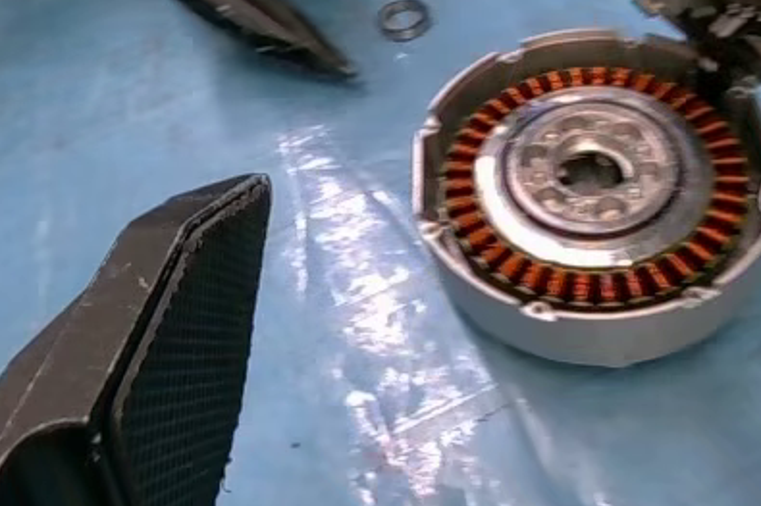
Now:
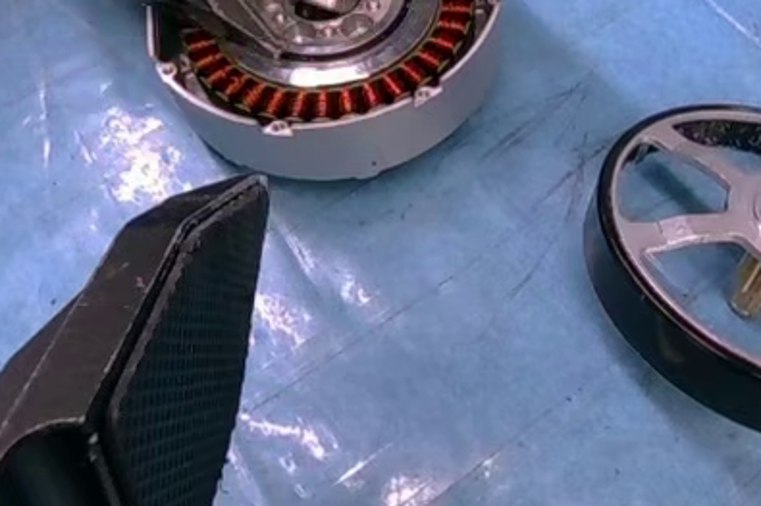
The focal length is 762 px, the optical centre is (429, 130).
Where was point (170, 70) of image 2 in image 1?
[433, 229]
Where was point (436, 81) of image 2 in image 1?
[709, 281]
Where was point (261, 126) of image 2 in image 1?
[520, 304]
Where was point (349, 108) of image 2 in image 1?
[611, 297]
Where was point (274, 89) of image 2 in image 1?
[530, 262]
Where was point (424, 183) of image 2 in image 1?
[676, 381]
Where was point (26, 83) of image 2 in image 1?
[287, 214]
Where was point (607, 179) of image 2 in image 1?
out of view
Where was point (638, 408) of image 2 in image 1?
out of view
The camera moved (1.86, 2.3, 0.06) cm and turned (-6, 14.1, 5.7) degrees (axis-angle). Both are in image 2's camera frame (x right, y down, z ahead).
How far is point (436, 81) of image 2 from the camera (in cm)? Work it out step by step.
Same point in image 1: (709, 281)
Lens distortion: small
With the camera's turn undone = (709, 281) rotated by (6, -14.1, -5.7) degrees = (517, 176)
Shift in y = 176 - 81 = 95 px
Pixels from centre = 176 - 130 = 46 px
Depth = (focal length × move down - pixels from centre × move ahead) / shift = (762 × 2.3 - 46 × 0.06) / 95 = (1752.6 - 2.76) / 95 = 1749.84 / 95 = 18.4 cm
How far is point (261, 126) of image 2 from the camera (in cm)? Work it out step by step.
Same point in image 1: (520, 304)
Lens distortion: small
With the camera's turn undone = (520, 304) rotated by (6, -14.1, -5.7) degrees = (344, 221)
Shift in y = 221 - 126 = 95 px
Pixels from centre = 221 - 130 = 91 px
Depth = (focal length × move down - pixels from centre × move ahead) / shift = (762 × 2.3 - 91 × 0.06) / 95 = (1752.6 - 5.46) / 95 = 1747.14 / 95 = 18.4 cm
